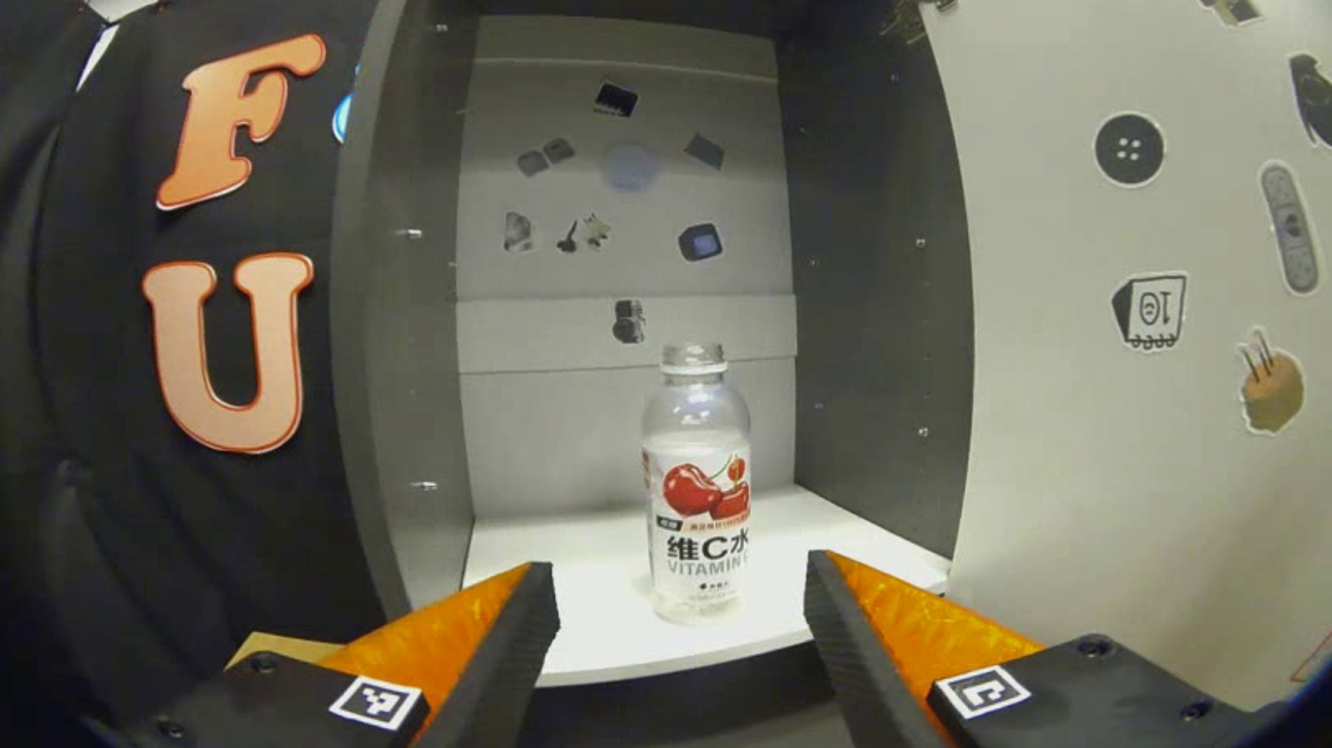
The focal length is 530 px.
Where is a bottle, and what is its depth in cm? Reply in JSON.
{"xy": [698, 425], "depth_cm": 28.2}
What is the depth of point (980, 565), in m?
0.269
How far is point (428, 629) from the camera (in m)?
0.096
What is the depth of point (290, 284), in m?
0.574
